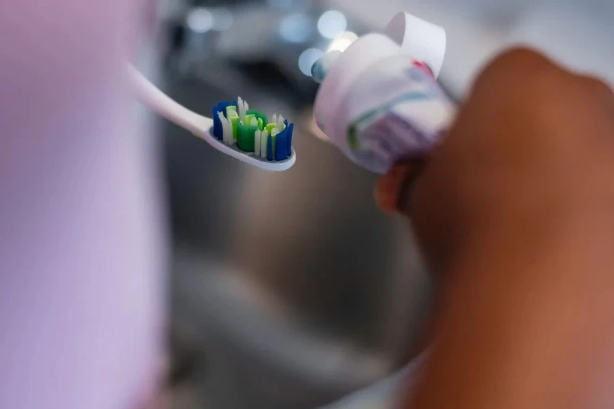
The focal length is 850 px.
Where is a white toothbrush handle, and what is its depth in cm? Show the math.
Pixel: (167, 105)
Edge pixels: (128, 73), (207, 133)
Apparent size = √((207 - 128)² + (133 - 73)²) = 99 px
True size ≈ 3.4 cm
Depth = focal length × true size / apparent size = 850 × 3.4 / 99 = 29.2 cm
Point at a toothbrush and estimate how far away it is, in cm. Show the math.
Pixel: (226, 127)
Edge pixels: (129, 78), (295, 159)
Apparent size = √((295 - 129)² + (159 - 78)²) = 185 px
True size ≈ 6.3 cm
Depth = focal length × true size / apparent size = 850 × 6.3 / 185 = 28.9 cm
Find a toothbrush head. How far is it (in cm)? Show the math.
Pixel: (253, 135)
Edge pixels: (211, 112), (295, 159)
Apparent size = √((295 - 211)² + (159 - 112)²) = 96 px
True size ≈ 3.2 cm
Depth = focal length × true size / apparent size = 850 × 3.2 / 96 = 28.3 cm
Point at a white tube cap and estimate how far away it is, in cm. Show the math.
Pixel: (419, 39)
Edge pixels: (392, 18), (443, 59)
Apparent size = √((443 - 392)² + (59 - 18)²) = 65 px
True size ≈ 2.0 cm
Depth = focal length × true size / apparent size = 850 × 2.0 / 65 = 26.2 cm
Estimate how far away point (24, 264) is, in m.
0.217
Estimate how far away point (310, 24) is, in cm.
38.3
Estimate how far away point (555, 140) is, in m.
0.198
